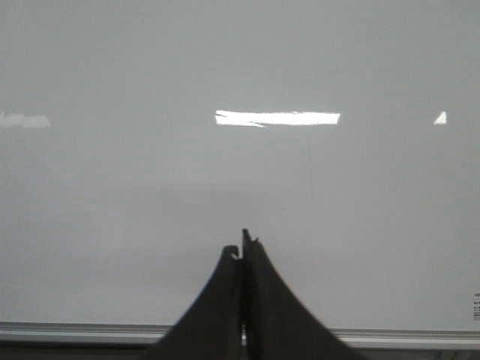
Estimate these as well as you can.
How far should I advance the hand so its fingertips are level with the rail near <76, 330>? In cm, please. About 19.5 centimeters.
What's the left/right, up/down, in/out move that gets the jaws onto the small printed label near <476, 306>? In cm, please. It's 23.1 centimeters right, 18.2 centimeters down and 20.0 centimeters forward.
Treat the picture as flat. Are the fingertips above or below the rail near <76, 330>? In the picture, the fingertips are above the rail near <76, 330>.
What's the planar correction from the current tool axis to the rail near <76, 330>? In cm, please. About 16.6 centimeters left and 21.0 centimeters down.
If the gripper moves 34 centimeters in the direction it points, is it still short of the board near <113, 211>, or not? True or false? False
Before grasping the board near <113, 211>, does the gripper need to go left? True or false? True
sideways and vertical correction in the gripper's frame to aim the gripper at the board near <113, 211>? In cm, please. The alignment correction needed for the board near <113, 211> in the gripper frame is 12.7 centimeters left and 9.4 centimeters down.
